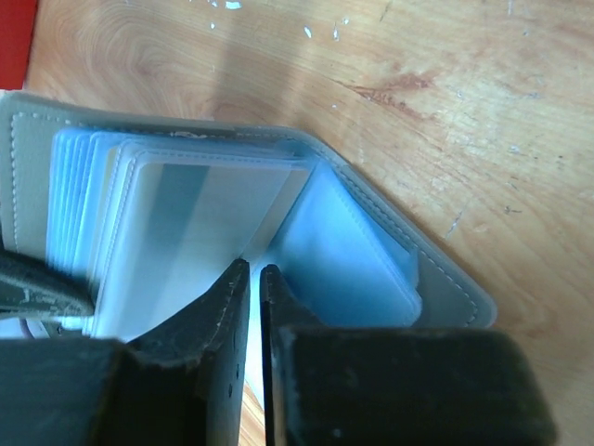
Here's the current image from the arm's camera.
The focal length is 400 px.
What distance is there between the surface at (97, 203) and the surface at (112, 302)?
1.5in
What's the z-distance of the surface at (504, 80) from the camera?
3.7in
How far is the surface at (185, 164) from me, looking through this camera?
4.1in
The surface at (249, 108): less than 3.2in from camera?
no
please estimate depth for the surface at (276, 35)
5.3in
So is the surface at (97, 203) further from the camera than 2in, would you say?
yes
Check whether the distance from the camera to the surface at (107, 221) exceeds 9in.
no
